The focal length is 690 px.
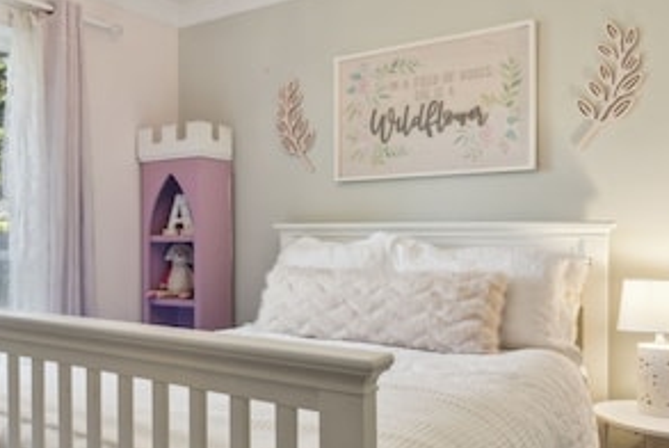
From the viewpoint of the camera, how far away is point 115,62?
3.29 meters

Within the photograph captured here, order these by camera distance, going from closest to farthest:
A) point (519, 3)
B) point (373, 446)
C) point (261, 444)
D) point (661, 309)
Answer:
point (373, 446), point (261, 444), point (661, 309), point (519, 3)

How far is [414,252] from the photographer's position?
9.26 feet

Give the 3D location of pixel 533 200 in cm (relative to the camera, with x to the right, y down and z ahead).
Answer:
(75, -9, 285)

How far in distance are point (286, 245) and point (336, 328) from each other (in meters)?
0.73

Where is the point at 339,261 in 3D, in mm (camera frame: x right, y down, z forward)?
(2, 158, 2922)

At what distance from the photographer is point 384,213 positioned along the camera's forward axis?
3.13 meters

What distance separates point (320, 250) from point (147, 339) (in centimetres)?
178

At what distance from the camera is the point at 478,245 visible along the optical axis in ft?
9.37

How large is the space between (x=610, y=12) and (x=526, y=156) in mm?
581

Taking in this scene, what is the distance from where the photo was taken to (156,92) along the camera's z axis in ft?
11.7

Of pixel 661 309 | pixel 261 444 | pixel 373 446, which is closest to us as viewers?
pixel 373 446

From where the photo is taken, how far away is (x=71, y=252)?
285cm

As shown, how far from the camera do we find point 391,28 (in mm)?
3103

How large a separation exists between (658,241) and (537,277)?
17.7 inches

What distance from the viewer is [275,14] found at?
133 inches

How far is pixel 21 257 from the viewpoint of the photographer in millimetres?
2744

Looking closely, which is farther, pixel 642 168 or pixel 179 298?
pixel 179 298

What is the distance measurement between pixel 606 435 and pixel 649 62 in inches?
52.2

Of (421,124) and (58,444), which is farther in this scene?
(421,124)

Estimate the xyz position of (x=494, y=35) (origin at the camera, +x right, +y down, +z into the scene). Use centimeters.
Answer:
(61, -75, 288)

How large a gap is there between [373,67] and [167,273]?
146cm

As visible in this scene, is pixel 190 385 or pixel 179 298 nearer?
pixel 190 385
